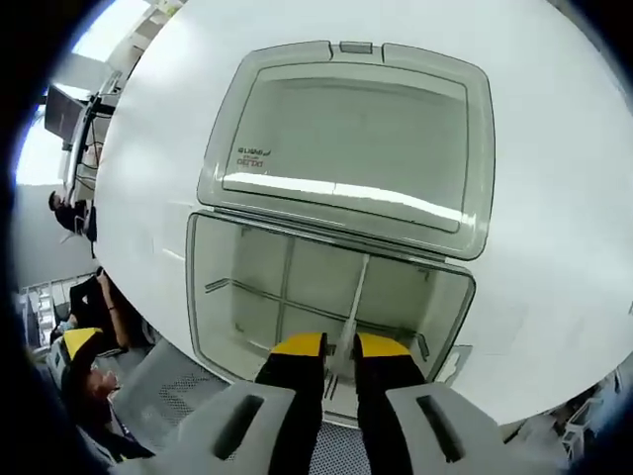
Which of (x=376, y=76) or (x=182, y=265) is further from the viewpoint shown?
(x=182, y=265)

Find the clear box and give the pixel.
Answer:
(203,297)

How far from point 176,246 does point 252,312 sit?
0.11 meters

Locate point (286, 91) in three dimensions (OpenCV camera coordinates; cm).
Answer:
(-3.0, -9.7, 10.8)

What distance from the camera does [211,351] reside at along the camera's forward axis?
0.13m

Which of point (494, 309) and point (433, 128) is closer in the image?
point (433, 128)

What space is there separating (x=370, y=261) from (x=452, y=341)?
72 millimetres

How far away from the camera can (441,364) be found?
0.272 feet

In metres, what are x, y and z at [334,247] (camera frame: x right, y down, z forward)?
(0.001, 0.005, 0.138)

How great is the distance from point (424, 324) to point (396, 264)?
4.8 centimetres

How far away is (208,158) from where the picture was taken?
0.11 metres

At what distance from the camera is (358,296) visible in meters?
0.13

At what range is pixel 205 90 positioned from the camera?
15.0 cm

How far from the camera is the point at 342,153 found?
0.11 meters

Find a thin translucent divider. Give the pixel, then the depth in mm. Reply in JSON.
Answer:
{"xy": [356, 297], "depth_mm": 134}

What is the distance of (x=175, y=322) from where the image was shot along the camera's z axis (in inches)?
7.42

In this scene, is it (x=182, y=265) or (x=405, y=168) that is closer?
(x=405, y=168)

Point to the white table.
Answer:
[554,197]

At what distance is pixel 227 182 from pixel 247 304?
0.10 metres

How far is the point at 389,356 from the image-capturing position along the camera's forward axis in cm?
7.9
